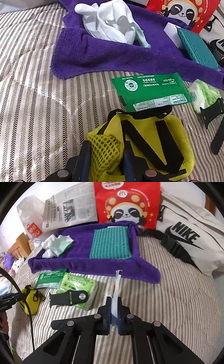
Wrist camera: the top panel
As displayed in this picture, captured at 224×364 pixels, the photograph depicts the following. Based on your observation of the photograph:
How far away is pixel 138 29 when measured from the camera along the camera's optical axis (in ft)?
0.677

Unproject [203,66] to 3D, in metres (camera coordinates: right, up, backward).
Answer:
(0.171, 0.051, -0.239)

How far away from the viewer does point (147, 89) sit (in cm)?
19.0

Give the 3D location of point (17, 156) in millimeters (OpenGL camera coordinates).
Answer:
(-79, -53, -96)

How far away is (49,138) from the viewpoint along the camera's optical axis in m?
0.117

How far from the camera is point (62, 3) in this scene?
256 mm

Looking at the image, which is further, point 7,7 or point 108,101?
point 7,7

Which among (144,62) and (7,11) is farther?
(7,11)

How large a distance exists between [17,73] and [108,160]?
139 millimetres

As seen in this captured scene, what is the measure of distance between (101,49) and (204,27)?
44.7 cm

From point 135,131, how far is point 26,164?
0.324ft

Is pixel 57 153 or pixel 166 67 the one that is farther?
pixel 166 67

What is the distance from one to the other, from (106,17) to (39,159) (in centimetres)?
20.6

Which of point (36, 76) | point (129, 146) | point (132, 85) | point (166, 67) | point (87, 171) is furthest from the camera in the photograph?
point (166, 67)

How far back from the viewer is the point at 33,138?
111 mm

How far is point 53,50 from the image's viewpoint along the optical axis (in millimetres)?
189

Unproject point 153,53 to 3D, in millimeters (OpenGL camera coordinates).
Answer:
(57, 52, -193)

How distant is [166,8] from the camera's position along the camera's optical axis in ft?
1.160

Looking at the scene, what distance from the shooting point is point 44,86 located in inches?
5.83

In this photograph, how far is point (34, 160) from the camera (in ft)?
0.327

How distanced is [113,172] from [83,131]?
4.9 cm

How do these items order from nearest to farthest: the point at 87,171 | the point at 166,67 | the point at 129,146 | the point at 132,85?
the point at 87,171
the point at 129,146
the point at 132,85
the point at 166,67

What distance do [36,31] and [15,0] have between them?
114mm
